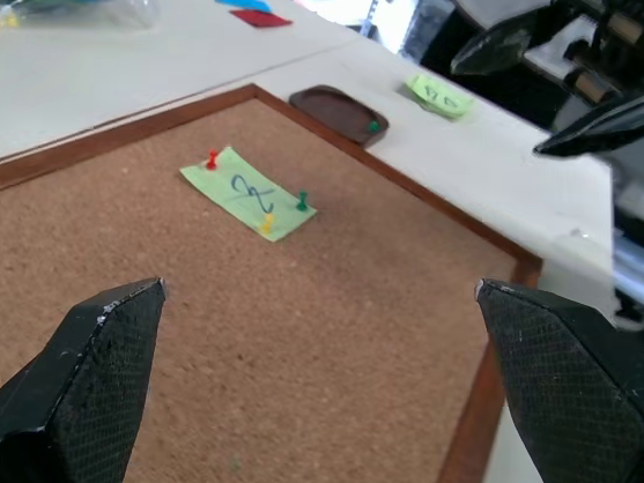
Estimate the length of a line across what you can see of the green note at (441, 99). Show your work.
True span ≈ 8.4 cm
Endpoints: (408, 82), (467, 112)
Span in the image = √((467 − 408)² + (112 − 82)²) = 66 px
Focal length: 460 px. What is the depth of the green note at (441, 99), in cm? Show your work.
Depth = focal length × true span ÷ span in the image = 460 × 8.4 ÷ 66 = 58.5 cm
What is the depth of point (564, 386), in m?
0.07
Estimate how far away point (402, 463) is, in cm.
19.3
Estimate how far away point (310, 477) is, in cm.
17.8
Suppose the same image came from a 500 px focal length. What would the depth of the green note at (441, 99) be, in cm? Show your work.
Depth = focal length × true span ÷ span in the image = 500 × 8.4 ÷ 66 = 63.6 cm
